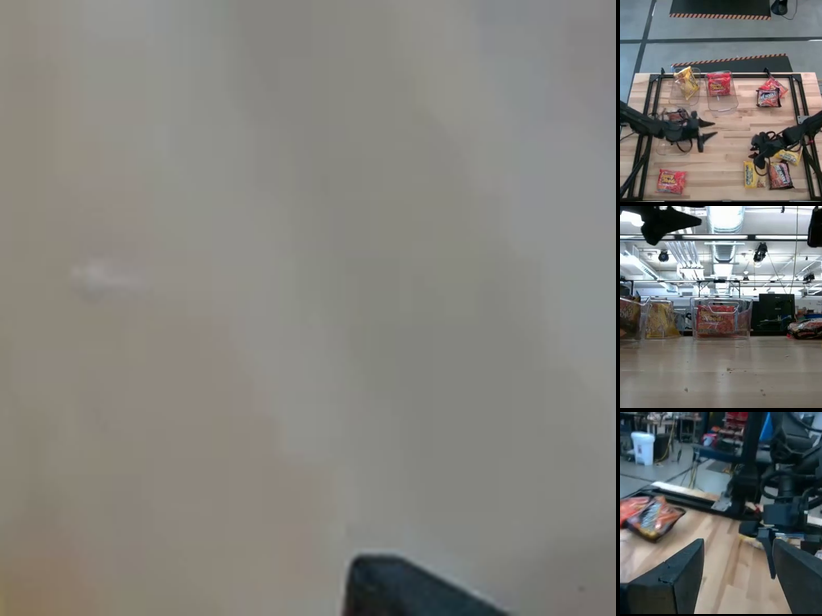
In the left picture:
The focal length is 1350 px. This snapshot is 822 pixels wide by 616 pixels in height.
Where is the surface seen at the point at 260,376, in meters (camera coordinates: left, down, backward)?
(0.007, 0.009, -0.186)

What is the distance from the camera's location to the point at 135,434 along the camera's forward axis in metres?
0.186

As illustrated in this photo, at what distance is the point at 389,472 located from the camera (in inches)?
7.06

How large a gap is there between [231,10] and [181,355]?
0.052 metres

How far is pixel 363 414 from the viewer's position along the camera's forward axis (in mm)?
182

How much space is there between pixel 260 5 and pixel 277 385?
0.184 feet

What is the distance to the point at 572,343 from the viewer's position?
181 mm

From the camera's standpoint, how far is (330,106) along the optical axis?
195mm

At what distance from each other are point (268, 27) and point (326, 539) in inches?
2.91

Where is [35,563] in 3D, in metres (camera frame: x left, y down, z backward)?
(0.037, 0.035, -0.183)

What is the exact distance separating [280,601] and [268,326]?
0.121ft

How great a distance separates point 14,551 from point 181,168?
0.195ft

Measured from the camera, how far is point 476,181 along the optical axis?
7.43 inches

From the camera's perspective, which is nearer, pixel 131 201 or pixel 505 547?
pixel 505 547

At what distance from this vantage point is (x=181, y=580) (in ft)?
0.589

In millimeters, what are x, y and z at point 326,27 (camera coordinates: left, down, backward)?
(-2, -39, -199)

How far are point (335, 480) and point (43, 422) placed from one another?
0.042 m

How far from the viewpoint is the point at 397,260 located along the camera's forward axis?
7.38 inches

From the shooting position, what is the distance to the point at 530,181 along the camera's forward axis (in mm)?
188
